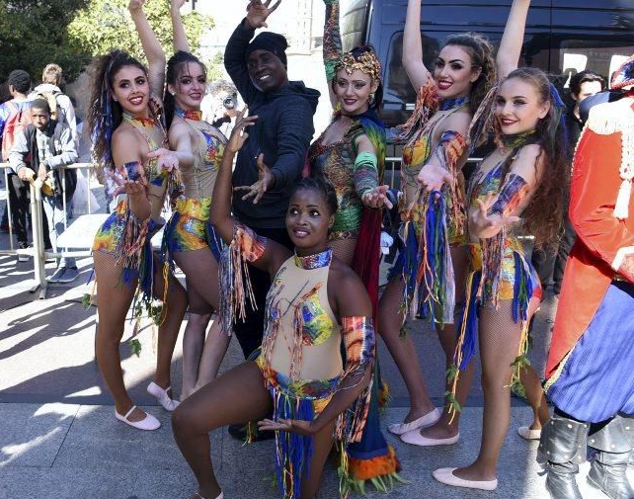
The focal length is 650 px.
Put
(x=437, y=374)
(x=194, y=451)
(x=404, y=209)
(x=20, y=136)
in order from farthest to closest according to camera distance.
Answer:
(x=20, y=136) → (x=437, y=374) → (x=404, y=209) → (x=194, y=451)

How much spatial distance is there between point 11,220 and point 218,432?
13.0ft

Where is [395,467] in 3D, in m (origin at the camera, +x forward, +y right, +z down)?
(2.87, 0.34, 0.96)

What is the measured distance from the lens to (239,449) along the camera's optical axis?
3100mm

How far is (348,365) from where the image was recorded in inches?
95.7

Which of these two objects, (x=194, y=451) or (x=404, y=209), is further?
(x=404, y=209)

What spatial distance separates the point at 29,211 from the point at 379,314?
476cm

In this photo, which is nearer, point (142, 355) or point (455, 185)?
point (455, 185)

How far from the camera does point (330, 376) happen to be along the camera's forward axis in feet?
8.35

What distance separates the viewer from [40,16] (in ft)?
69.0

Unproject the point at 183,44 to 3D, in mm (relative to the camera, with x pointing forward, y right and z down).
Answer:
(3489, -718, -1096)

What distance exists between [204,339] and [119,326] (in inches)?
17.8

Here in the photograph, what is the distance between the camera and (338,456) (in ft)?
9.47

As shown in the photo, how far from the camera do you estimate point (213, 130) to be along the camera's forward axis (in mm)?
3154

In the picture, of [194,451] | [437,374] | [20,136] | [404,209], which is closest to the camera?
[194,451]

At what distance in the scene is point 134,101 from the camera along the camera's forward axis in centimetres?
296

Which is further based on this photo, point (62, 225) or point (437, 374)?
point (62, 225)

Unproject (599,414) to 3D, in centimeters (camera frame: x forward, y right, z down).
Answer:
(254, 109, 63)

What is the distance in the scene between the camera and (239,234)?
2.67 meters

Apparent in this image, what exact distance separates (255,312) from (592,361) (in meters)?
1.51

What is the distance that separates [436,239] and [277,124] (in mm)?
865

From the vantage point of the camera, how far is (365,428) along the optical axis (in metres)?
2.79

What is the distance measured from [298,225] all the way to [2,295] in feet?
12.9
